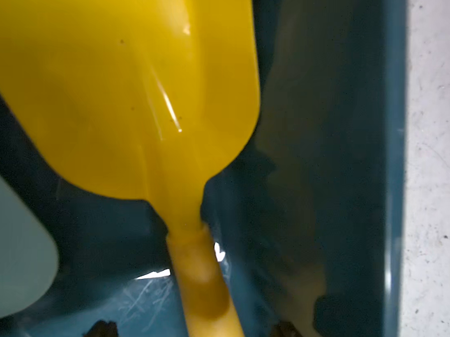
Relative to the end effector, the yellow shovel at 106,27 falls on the left.
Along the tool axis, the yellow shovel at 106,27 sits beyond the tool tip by 2.1 cm.
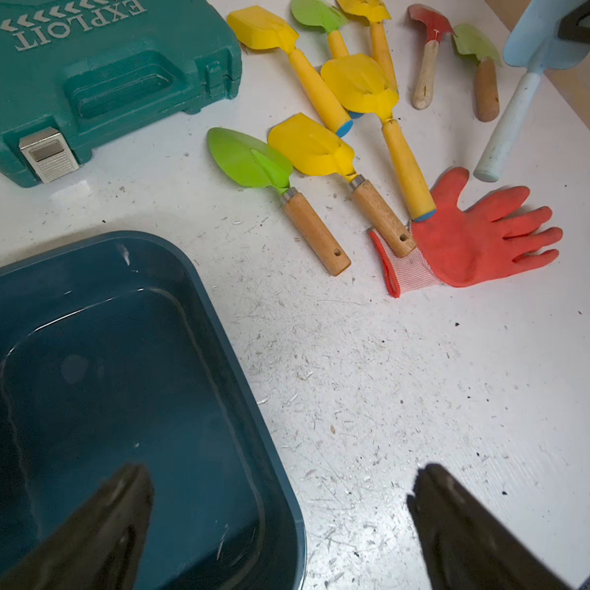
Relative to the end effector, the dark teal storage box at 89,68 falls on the left.
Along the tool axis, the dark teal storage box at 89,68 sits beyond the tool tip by 27.2 cm.
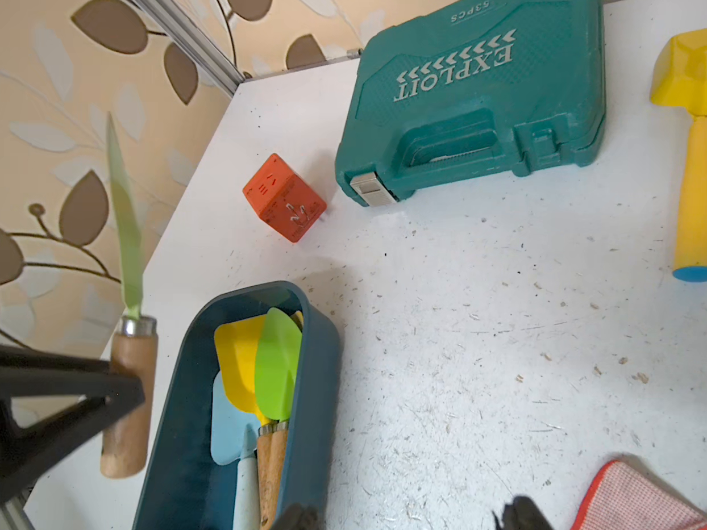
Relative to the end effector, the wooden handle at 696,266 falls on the right.
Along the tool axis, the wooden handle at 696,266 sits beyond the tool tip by 15.7 cm.
